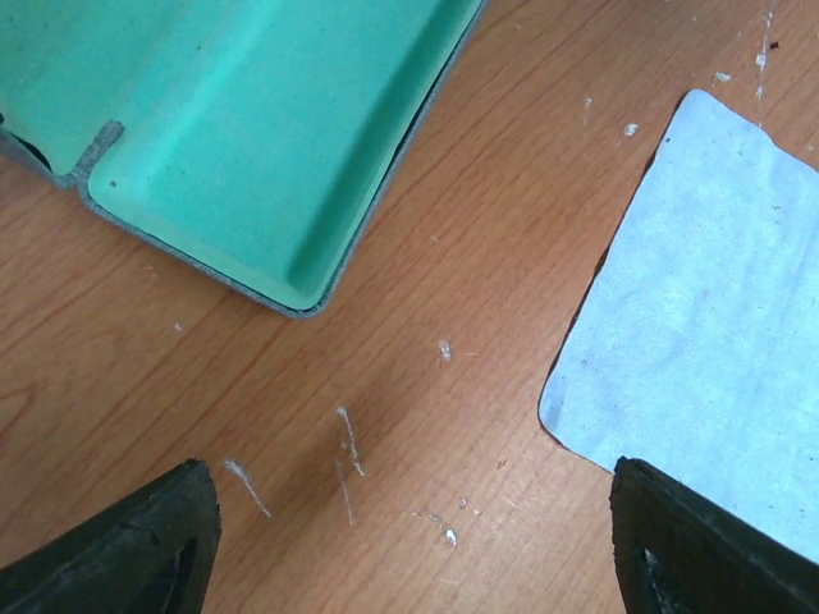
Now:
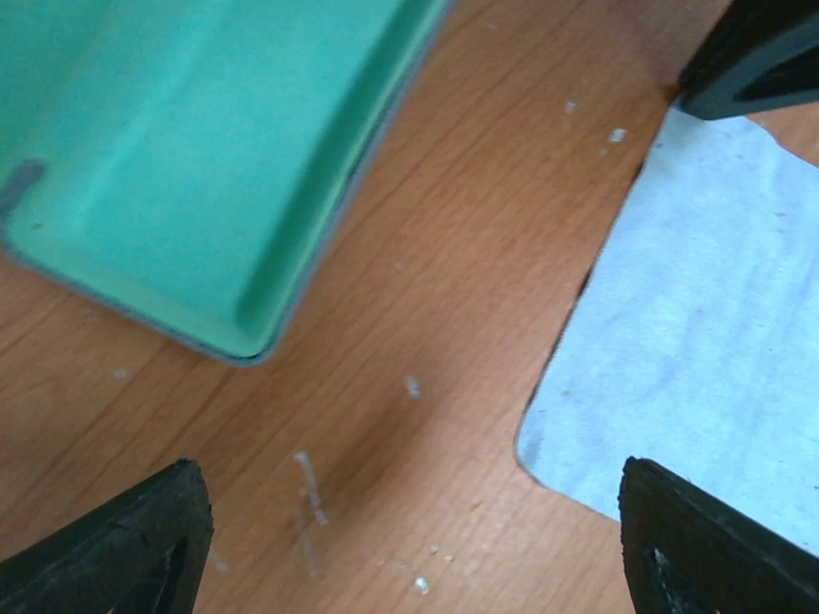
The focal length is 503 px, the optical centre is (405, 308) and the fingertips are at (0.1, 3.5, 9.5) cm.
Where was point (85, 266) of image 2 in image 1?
[153, 223]
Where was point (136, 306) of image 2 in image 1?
[199, 259]
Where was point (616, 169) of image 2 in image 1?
[629, 160]
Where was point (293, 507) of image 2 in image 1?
[334, 458]
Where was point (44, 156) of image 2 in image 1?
[124, 120]
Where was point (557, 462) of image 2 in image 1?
[576, 425]
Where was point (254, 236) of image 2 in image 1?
[305, 205]
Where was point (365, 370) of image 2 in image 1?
[402, 333]
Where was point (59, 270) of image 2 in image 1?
[135, 223]
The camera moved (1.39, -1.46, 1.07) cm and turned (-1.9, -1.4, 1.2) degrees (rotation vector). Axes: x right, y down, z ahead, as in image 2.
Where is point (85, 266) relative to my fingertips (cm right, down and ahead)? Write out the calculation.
Same point in image 1: (153, 223)
Lens distortion: small
Without the rotation = (153, 223) rotated by (1.9, 1.4, -1.2) degrees = (165, 212)
Shift in x = 165 - 85 = 80 px
Pixels from centre = 165 - 405 = -240 px
Depth = (focal length × move right - pixels from centre × move ahead) / shift = (503 × 1.39 - (-240) × 1.07) / 80 = (699.17 - (-256.8)) / 80 = 955.97 / 80 = 11.9 cm
Right of the camera = (x - centre x) × depth / focal length = (85 - 405) × 11.9 / 503 = -7.6 cm
Down from the camera = (y - centre y) × depth / focal length = (266 - 308) × 11.9 / 503 = -1.0 cm
Offset = (right, down, depth) - fingertips = (-7.6, -1.0, 11.9) - (0.1, 3.5, 9.5) = (-7.7, -4.5, 2.4) cm
Is that point where the fingertips would close? no
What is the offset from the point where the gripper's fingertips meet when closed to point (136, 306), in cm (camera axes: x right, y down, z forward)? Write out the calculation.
Same point in image 1: (199, 259)
Lens distortion: small
Without the rotation = (199, 259) rotated by (1.9, 1.4, -1.2) degrees = (211, 247)
Shift in x = 211 - 136 = 75 px
Pixels from centre = 211 - 405 = -194 px
Depth = (focal length × move right - pixels from centre × move ahead) / shift = (503 × 1.39 - (-194) × 1.07) / 75 = (699.17 - (-207.58)) / 75 = 906.75 / 75 = 12.1 cm
Right of the camera = (x - centre x) × depth / focal length = (136 - 405) × 12.1 / 503 = -6.5 cm
Down from the camera = (y - centre y) × depth / focal length = (306 - 308) × 12.1 / 503 = 0.0 cm
Offset = (right, down, depth) - fingertips = (-6.5, 0.0, 12.1) - (0.1, 3.5, 9.5) = (-6.6, -3.5, 2.6) cm
Is that point where the fingertips would close? no
